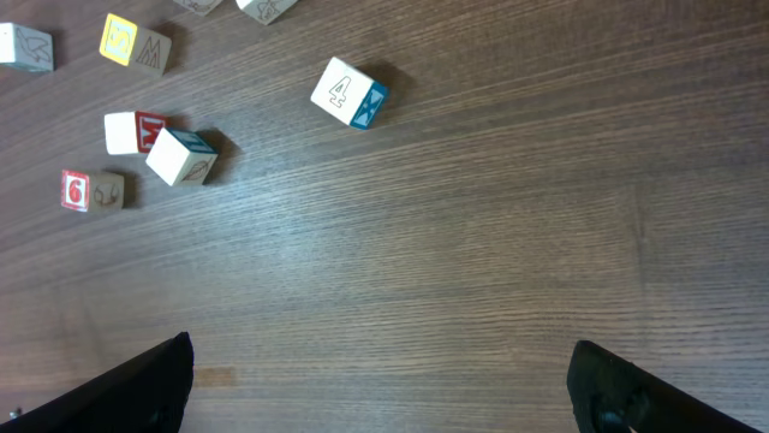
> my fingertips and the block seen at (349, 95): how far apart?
The block seen at (349, 95) sits 17.1 cm from the gripper's fingertips.
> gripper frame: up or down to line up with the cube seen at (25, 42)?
In the end effector's frame, the vertical direction toward the cube seen at (25, 42) is up.
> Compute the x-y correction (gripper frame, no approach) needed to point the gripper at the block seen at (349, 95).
The alignment correction needed for the block seen at (349, 95) in the end effector's frame is 2.0 cm to the left and 4.0 cm up.
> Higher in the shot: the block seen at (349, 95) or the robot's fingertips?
In the shot, the block seen at (349, 95) appears higher than the robot's fingertips.
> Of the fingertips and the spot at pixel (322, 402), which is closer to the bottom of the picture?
The spot at pixel (322, 402) is nearer the bottom of the picture than the fingertips.
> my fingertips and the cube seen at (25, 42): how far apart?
The cube seen at (25, 42) sits 40.5 cm from the gripper's fingertips.
